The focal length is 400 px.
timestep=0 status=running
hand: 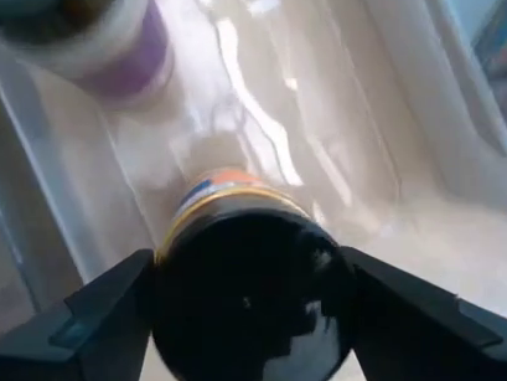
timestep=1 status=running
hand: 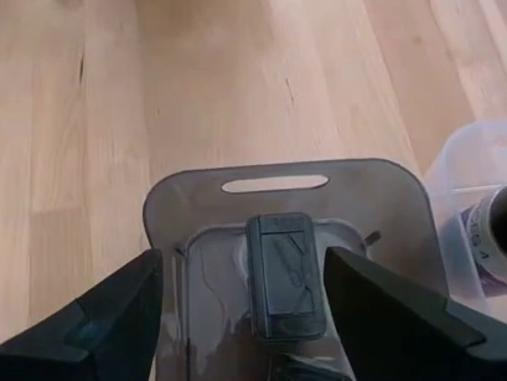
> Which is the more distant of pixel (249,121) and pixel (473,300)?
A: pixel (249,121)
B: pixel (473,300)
A: pixel (249,121)
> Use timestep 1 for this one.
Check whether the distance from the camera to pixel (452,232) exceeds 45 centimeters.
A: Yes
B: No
B: No
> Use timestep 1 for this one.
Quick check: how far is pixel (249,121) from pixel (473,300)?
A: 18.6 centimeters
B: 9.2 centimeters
A: 18.6 centimeters
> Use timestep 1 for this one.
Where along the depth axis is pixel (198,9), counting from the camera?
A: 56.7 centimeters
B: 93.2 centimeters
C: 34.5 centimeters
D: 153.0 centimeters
C: 34.5 centimeters
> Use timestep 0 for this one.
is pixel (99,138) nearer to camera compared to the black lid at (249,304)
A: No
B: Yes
A: No
